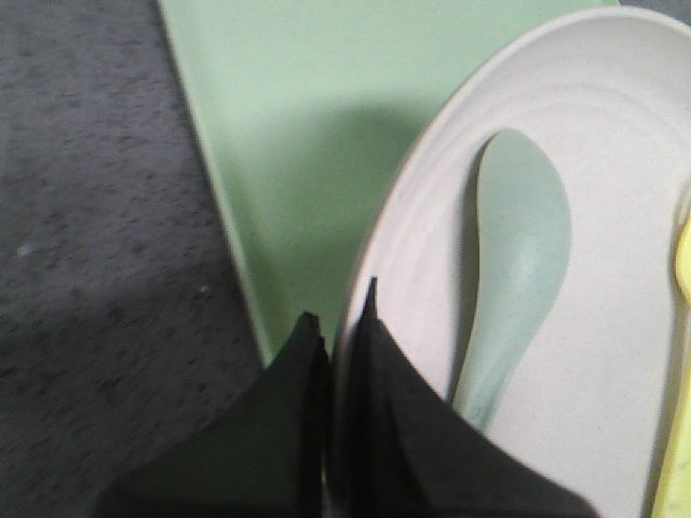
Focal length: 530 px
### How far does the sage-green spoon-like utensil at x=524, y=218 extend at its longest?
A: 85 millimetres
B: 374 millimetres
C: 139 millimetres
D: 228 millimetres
A: 85 millimetres

